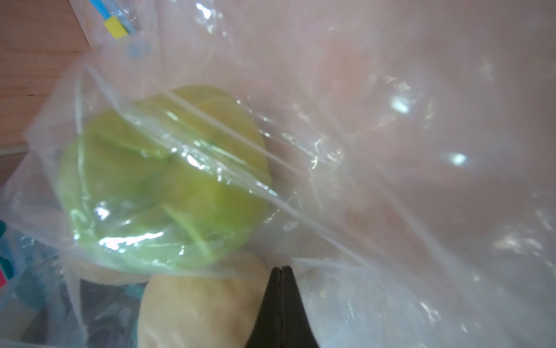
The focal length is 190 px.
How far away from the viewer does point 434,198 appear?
0.223 feet

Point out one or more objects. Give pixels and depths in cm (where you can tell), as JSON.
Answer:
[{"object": "green pear", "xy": [162, 186]}, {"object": "clear zip-top bag", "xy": [391, 151]}, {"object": "pale pear", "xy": [198, 310], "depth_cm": 8.8}]

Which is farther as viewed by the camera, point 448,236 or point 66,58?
point 66,58

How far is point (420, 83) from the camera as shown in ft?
0.200

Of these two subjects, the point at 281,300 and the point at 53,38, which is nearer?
the point at 281,300

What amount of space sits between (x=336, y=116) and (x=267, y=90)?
0.110ft

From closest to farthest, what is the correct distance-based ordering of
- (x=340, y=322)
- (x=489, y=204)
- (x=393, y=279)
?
(x=489, y=204)
(x=393, y=279)
(x=340, y=322)

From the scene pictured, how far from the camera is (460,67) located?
5.5cm

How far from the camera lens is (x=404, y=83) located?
6.3 centimetres

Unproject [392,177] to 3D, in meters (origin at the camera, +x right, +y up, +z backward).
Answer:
(0.043, -0.003, -0.073)

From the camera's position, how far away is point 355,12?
0.213 ft

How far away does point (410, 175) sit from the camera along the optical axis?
70mm

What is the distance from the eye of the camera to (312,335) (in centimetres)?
6.1

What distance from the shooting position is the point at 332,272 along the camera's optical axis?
101 millimetres

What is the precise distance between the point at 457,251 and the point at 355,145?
49 mm

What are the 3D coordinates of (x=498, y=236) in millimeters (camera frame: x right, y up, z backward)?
(69, -20, -61)

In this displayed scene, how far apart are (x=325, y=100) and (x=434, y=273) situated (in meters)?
0.075

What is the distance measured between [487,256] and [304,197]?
0.220 ft
